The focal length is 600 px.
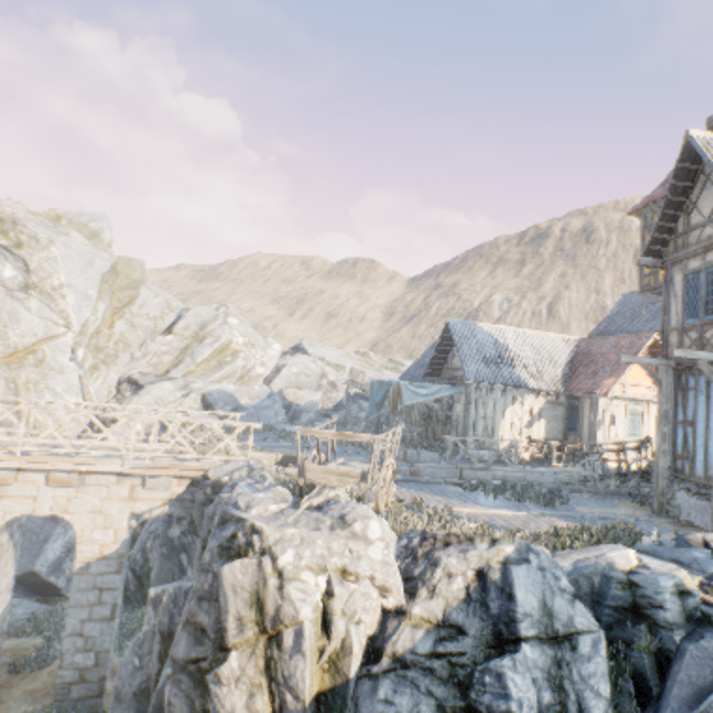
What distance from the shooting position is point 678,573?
8.43m

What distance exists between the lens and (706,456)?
557 inches

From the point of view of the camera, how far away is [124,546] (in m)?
16.7

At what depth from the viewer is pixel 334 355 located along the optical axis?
2081 inches

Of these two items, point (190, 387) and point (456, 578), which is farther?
point (190, 387)

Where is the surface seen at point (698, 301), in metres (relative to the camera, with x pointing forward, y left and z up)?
(14.61, -8.87, 1.43)

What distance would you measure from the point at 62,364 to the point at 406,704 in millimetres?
30637

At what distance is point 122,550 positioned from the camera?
16.7m

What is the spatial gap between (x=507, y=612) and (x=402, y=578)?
1.73 meters

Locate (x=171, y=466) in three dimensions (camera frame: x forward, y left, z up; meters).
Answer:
(16.80, 4.82, -2.88)

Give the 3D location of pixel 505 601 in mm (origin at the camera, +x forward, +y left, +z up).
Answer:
(8199, -2060, -3314)

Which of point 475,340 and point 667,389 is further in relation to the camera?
point 475,340

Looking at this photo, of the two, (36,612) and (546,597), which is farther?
(36,612)

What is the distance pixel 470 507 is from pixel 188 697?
265 inches

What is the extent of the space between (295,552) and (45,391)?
1088 inches

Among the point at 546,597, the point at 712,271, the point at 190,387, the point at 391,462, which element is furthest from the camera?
the point at 190,387

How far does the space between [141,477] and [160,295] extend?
27208mm

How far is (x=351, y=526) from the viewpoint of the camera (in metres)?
9.40

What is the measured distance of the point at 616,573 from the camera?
8814 millimetres

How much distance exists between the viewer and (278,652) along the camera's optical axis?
29.1ft

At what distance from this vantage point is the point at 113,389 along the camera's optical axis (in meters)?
35.1

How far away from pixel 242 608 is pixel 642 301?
30764 mm

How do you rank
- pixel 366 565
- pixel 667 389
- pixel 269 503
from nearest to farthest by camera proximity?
1. pixel 366 565
2. pixel 269 503
3. pixel 667 389
